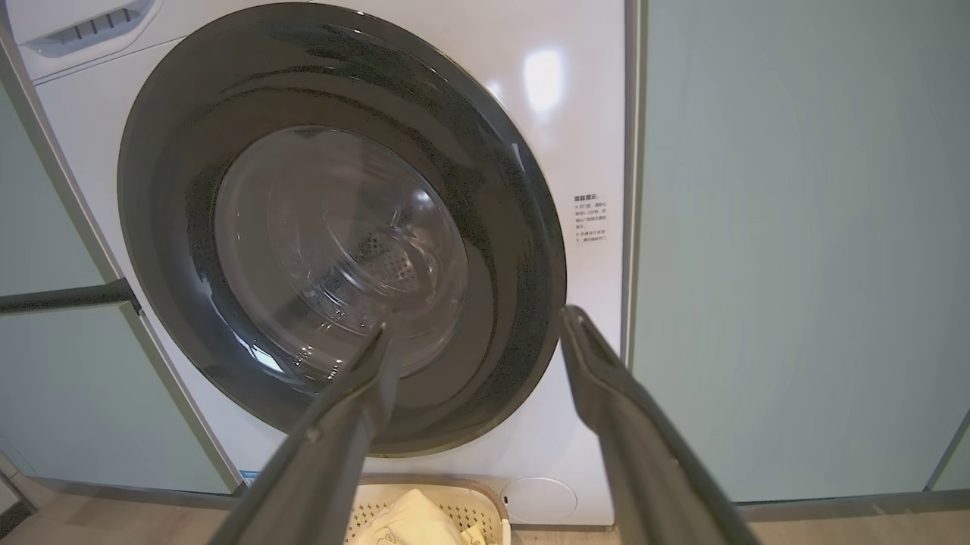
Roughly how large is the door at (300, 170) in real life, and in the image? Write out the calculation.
Real size ≈ 47.6 cm
Opposite edges: (202, 27), (482, 434)
Size in pixels = √((482 − 202)² + (434 − 27)²) = 494 px
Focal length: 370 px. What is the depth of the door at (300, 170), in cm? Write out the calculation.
Depth = focal length × real size / size in pixels = 370 × 47.6 / 494 = 35.7 cm
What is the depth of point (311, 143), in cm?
35.9
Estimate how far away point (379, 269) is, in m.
0.421
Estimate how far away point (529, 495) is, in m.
0.532
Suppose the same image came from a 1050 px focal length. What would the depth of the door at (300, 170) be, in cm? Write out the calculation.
Depth = focal length × real size / size in pixels = 1050 × 47.6 / 494 = 101.2 cm
